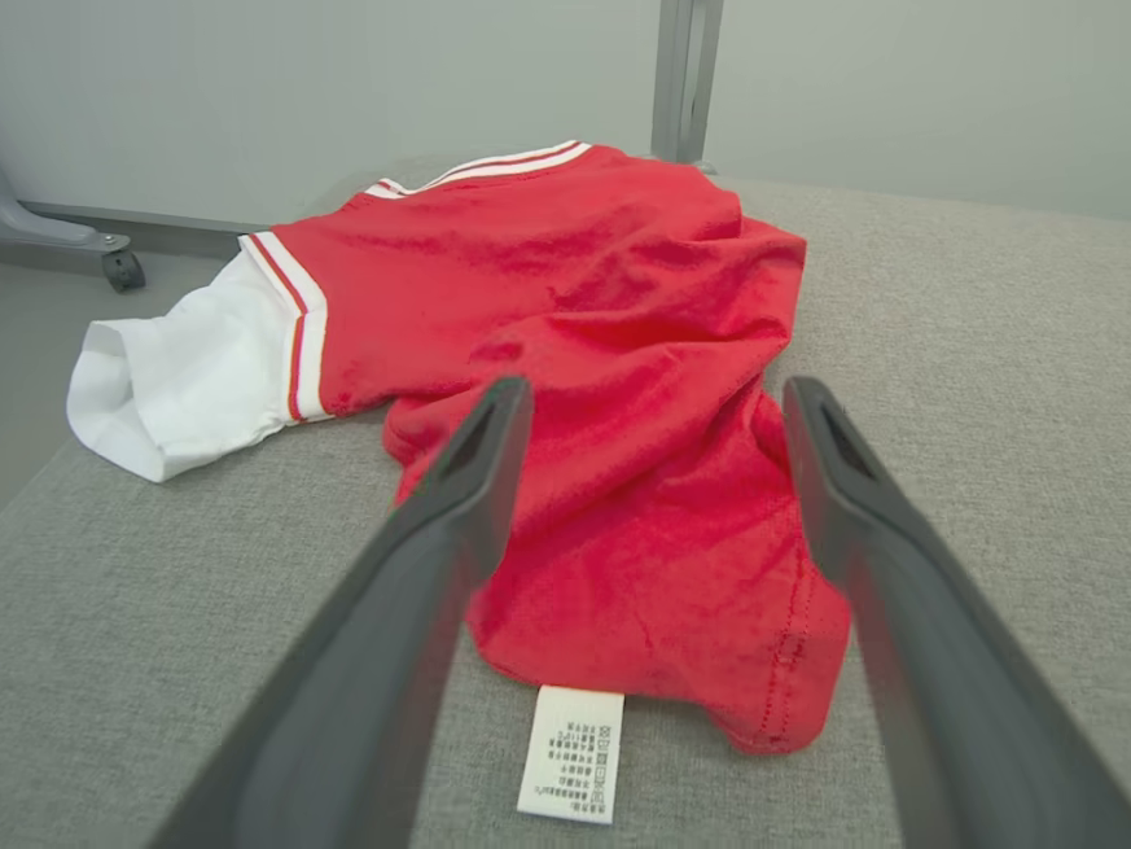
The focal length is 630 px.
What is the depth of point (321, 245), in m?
0.334
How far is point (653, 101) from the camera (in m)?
0.687
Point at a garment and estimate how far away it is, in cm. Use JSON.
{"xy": [569, 267], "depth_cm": 28.7}
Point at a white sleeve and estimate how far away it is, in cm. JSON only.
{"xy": [178, 390], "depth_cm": 26.2}
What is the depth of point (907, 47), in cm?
63.2
